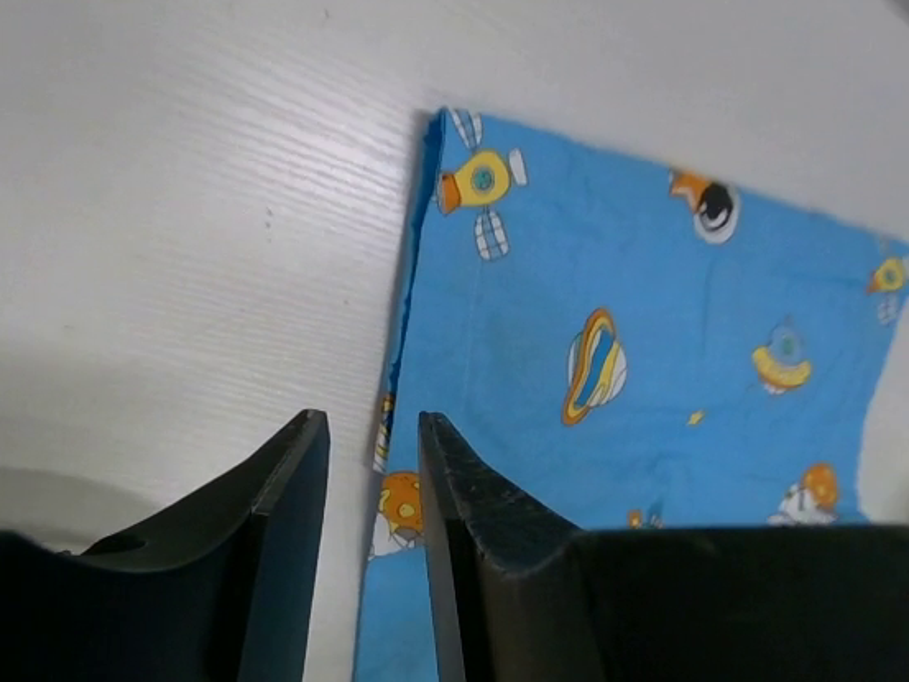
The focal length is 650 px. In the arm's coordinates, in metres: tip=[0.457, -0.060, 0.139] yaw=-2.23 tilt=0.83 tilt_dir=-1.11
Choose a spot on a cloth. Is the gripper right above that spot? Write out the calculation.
Cloth: at (655, 341)
Spot straight below the gripper: (252, 353)
Offset right in the image ≈ 0.210 m
Offset up in the image ≈ -0.008 m
Image right, in the arm's axes = (cos(yaw), sin(yaw)) = (cos(-2.23), sin(-2.23)) = (-0.612, -0.790)
Image up, in the arm's axes = (-sin(yaw), cos(yaw)) = (0.790, -0.612)
Move = offset right × image right + offset up × image up = 0.210 × (-0.612, -0.790) + (-0.008) × (0.790, -0.612) = (-0.135, -0.161) m
Goal = tip + move = (0.457, -0.060) + (-0.135, -0.161) = (0.322, -0.221) m
Length of the move = √((-0.135)² + (-0.161)²) = 0.210 m
Lined up (within 0.02 m)? 0.210 ≥ 0.02, so no
